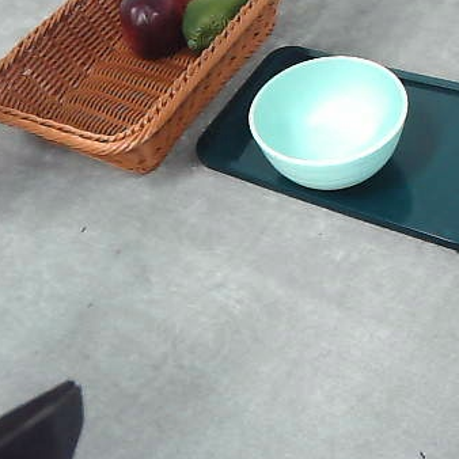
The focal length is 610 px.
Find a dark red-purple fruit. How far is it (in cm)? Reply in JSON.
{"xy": [150, 19], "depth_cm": 56.3}
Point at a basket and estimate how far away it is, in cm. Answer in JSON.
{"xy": [121, 64], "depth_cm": 61.1}
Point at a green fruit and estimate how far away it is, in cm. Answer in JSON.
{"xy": [212, 10], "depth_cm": 56.0}
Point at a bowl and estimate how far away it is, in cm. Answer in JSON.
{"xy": [326, 118], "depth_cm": 50.6}
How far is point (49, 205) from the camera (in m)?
0.524
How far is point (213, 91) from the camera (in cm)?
56.7
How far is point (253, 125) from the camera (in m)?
0.452
